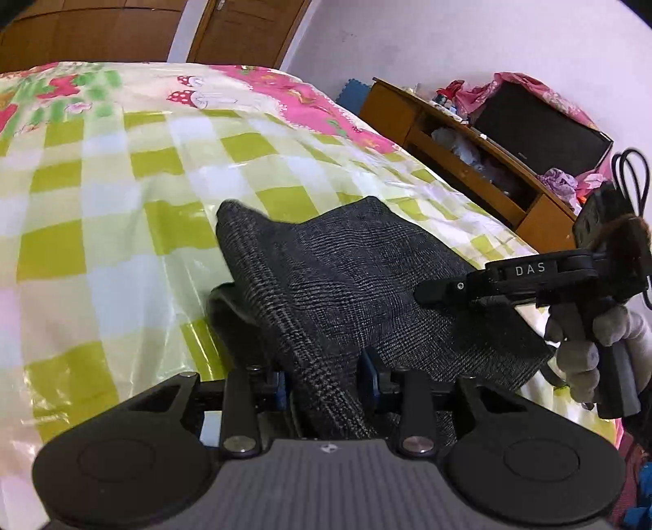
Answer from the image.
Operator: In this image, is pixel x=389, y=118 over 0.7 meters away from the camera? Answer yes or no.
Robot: yes
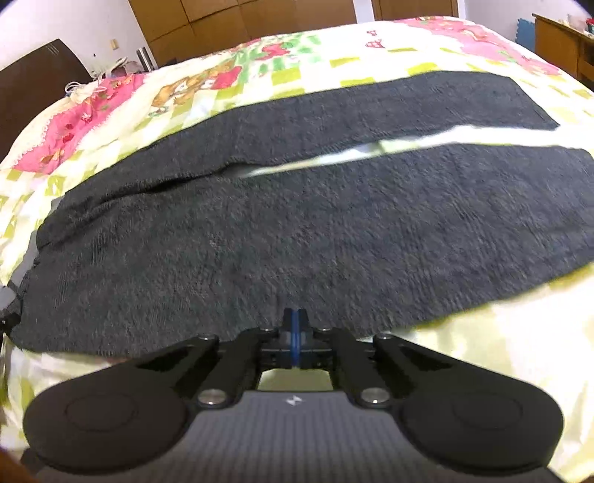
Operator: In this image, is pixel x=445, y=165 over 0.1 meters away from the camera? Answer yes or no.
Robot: yes
